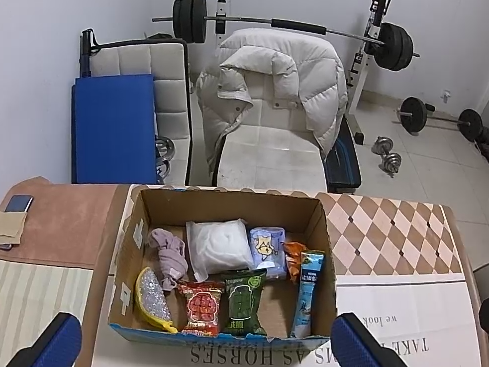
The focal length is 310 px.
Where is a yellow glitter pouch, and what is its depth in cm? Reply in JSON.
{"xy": [151, 299], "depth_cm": 51.9}
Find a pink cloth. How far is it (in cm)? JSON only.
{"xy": [170, 254], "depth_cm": 56.1}
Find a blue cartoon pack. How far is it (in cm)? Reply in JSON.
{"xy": [267, 249], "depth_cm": 58.6}
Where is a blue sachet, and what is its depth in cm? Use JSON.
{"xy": [308, 294], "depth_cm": 49.1}
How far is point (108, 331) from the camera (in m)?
0.532
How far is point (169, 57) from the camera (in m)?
1.020
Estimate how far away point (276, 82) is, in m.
1.136
